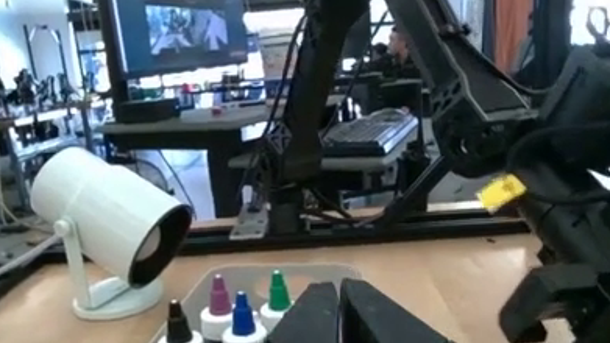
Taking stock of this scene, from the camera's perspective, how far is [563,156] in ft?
1.16

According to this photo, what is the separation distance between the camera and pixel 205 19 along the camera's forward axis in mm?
1534

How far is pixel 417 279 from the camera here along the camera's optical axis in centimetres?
60.7

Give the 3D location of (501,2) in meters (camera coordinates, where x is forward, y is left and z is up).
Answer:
(4.083, -1.530, 1.315)

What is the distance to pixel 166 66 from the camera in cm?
135.3

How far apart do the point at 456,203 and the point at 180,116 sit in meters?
0.85

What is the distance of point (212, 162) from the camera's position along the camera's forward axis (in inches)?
48.05

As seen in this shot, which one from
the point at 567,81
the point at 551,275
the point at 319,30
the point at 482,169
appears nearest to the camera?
the point at 551,275

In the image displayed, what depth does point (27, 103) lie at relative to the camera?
13.967 ft

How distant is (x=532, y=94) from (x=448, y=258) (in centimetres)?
30.3

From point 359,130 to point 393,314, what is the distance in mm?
1173

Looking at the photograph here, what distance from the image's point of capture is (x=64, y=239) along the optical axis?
1.728 feet

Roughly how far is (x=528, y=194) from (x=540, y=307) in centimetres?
10.2

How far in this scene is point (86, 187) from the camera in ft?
1.77

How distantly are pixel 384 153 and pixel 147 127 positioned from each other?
0.63 metres

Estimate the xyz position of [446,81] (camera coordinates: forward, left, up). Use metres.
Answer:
(0.429, -0.117, 0.074)

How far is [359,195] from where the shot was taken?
3.459ft

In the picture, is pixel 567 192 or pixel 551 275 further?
pixel 567 192

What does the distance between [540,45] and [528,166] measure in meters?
0.39

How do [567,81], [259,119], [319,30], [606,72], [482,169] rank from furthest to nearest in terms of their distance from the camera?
[259,119]
[319,30]
[482,169]
[567,81]
[606,72]

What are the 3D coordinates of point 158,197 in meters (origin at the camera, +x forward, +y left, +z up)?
(0.558, 0.164, -0.029)

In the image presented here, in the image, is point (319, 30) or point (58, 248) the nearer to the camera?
point (319, 30)

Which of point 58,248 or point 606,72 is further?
point 58,248
